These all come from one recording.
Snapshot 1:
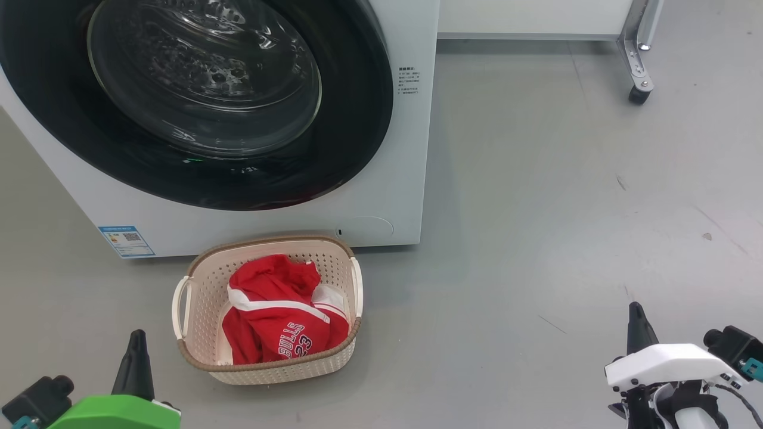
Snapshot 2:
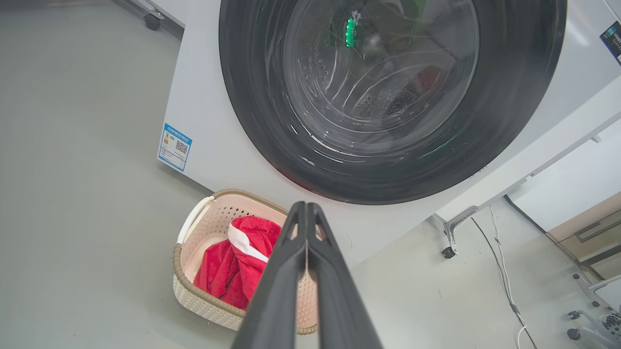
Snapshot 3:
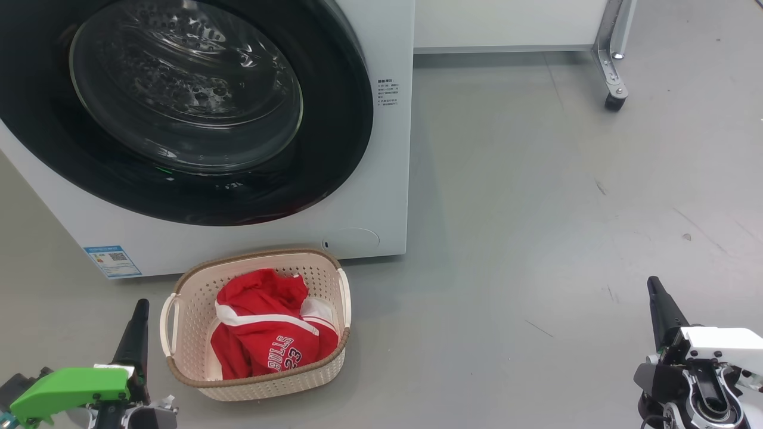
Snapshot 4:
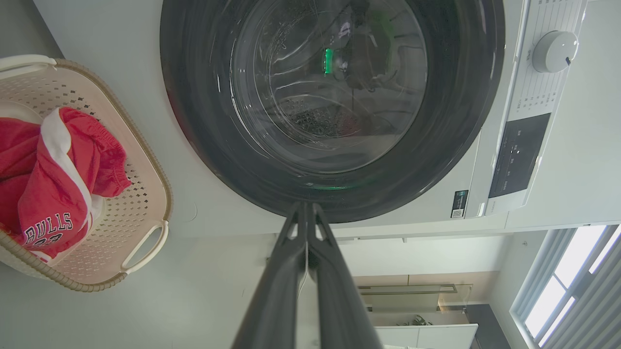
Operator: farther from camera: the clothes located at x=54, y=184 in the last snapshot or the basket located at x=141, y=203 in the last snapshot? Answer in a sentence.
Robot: The basket is the more distant one.
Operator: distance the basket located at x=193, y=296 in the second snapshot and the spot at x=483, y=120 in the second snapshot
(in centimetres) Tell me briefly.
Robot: Around 47.5 centimetres, point to point.
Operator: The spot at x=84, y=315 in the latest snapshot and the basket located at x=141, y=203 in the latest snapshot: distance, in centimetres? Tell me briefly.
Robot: About 20.9 centimetres apart.
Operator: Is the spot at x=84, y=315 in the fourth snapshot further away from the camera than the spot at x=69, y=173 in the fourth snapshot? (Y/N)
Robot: Y
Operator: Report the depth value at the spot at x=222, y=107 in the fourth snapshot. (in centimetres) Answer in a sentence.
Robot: The camera is 36.2 centimetres from the spot at x=222, y=107 in the fourth snapshot.
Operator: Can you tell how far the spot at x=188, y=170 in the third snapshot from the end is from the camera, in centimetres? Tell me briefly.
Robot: Approximately 55.5 centimetres.
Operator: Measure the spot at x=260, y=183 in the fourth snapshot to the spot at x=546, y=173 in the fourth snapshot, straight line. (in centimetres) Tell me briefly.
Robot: About 47.2 centimetres apart.
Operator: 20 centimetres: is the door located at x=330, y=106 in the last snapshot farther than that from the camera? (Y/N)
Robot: Y
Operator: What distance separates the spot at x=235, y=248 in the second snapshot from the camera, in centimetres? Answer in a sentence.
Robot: It's 41.0 centimetres away.
